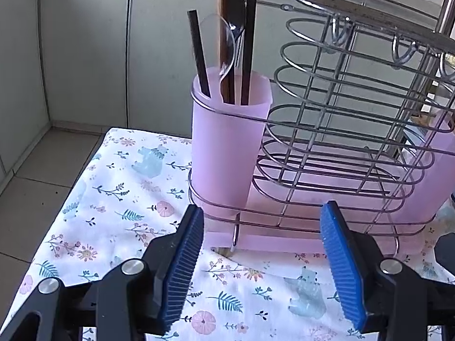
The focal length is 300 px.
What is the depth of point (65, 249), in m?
0.225
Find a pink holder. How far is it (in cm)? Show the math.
Location: (227, 131)
Opposite edges: (192, 139), (260, 147)
Apparent size = √((260 − 192)² + (147 − 139)²) = 68 px
True size ≈ 5.4 cm
Depth = focal length × true size ÷ apparent size = 300 × 5.4 ÷ 68 = 23.8 cm
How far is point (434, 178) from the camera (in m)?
0.250
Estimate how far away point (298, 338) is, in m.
0.210
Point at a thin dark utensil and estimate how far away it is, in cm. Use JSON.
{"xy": [197, 49], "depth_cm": 20.9}
